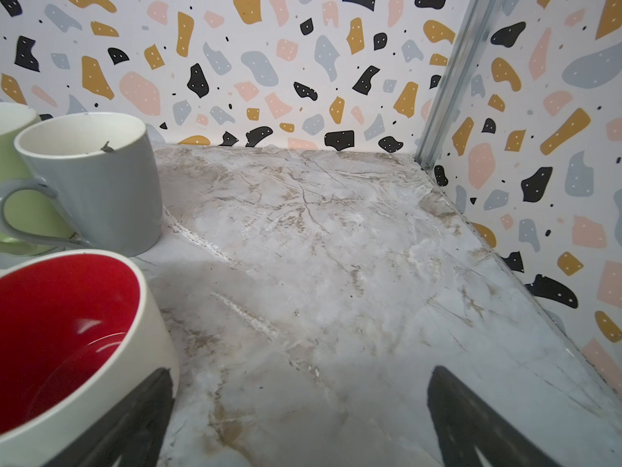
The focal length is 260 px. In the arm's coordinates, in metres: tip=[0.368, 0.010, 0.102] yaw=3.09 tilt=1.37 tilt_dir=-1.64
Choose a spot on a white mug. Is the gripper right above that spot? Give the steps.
White mug: pixel (54, 341)
Going straight down, the gripper lands at: (286, 457)
Gap right in the picture ≈ -0.149 m
Gap up in the picture ≈ 0.047 m
Picture right, in the arm's axes = (cos(yaw), sin(yaw)) = (cos(3.09), sin(3.09)) = (-0.999, 0.052)
Picture up, in the arm's axes = (-sin(yaw), cos(yaw)) = (-0.052, -0.999)
Move = gap right · picture right + gap up · picture up = -0.149 · (-0.999, 0.052) + 0.047 · (-0.052, -0.999) = (0.146, -0.055) m
New position = tip + move = (0.368, 0.010) + (0.146, -0.055) = (0.514, -0.045) m
Length of the move = √(0.146² + (-0.055)²) = 0.156 m
Lined up (within 0.02 m)? 0.156 ≥ 0.02, so no
